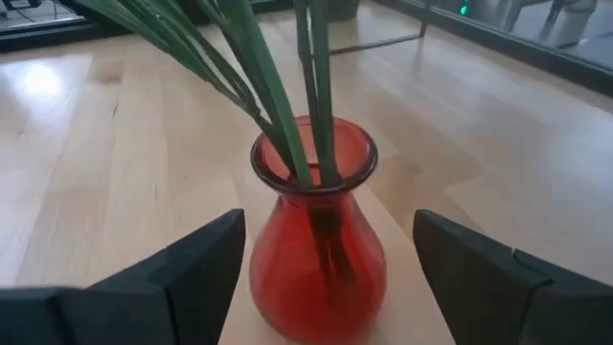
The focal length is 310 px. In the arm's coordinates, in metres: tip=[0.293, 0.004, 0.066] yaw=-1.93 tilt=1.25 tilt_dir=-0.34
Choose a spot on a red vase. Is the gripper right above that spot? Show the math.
Red vase: at (318, 258)
Going straight down, the gripper lands at: (335, 224)
Error right in the picture ≈ -0.007 m
Error up in the picture ≈ 0.002 m
Picture right, in the arm's axes = (cos(yaw), sin(yaw)) = (cos(-1.93), sin(-1.93)) = (-0.352, -0.936)
Picture up, in the arm's axes = (-sin(yaw), cos(yaw)) = (0.936, -0.352)
Move = error right · picture right + error up · picture up = -0.007 · (-0.352, -0.936) + 0.002 · (0.936, -0.352) = (0.004, 0.006) m
Goal = tip + move = (0.293, 0.004) + (0.004, 0.006) = (0.297, 0.010) m
Distance to move = √(0.004² + 0.006²) = 0.007 m
Lined up (within 0.02 m)? 0.007 < 0.02, so yes
